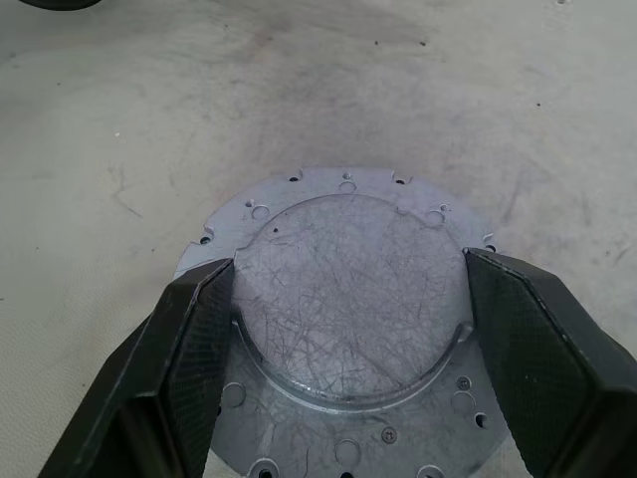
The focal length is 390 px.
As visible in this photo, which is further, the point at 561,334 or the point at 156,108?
the point at 156,108

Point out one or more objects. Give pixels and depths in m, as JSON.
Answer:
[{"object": "motor housing", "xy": [343, 329], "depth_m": 0.094}]

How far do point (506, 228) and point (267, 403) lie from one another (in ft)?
0.386

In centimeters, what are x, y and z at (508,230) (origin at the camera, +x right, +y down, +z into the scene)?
(7.6, -0.3, 15.4)

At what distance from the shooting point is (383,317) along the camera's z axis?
9.5 centimetres

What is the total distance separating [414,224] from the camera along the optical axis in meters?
0.111

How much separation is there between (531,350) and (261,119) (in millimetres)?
154

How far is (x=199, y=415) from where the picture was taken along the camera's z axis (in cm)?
7.0

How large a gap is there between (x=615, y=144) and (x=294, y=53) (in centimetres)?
16.6

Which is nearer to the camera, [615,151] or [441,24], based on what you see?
[615,151]

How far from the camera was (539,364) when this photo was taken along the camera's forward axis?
0.066 m

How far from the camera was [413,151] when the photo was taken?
17.7 centimetres

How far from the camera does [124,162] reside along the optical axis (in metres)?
0.170

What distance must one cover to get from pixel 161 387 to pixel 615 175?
0.651 ft

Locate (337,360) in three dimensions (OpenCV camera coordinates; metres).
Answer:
(0.005, 0.028, 0.089)

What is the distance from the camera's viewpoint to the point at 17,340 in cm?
12.7

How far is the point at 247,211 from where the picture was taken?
4.66 inches

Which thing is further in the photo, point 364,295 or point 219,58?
point 219,58
